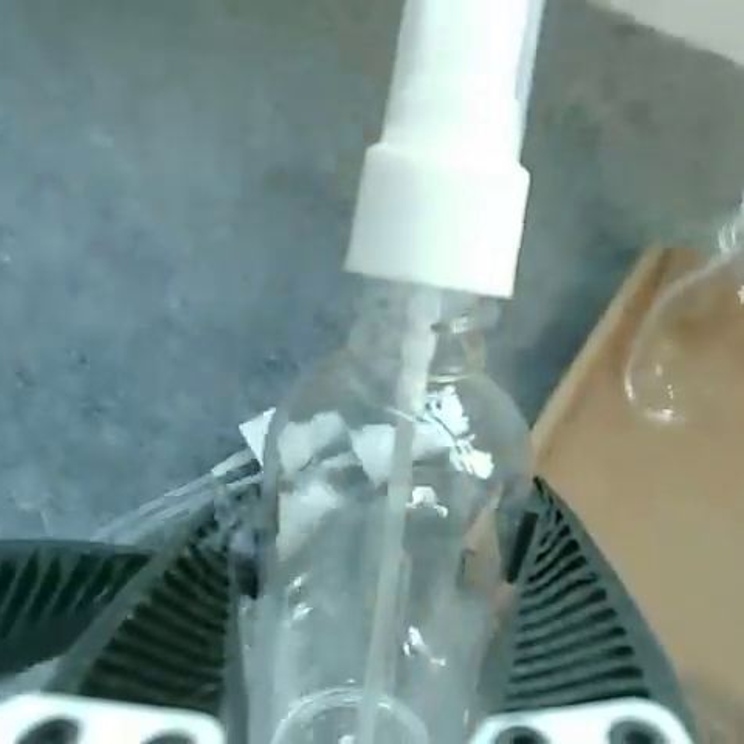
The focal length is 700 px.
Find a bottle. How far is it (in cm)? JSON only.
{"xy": [334, 471], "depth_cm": 11.0}
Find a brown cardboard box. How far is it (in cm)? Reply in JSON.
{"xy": [737, 520], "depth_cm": 26.8}
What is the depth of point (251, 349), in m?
0.315
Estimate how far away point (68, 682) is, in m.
0.074
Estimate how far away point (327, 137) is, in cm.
37.3
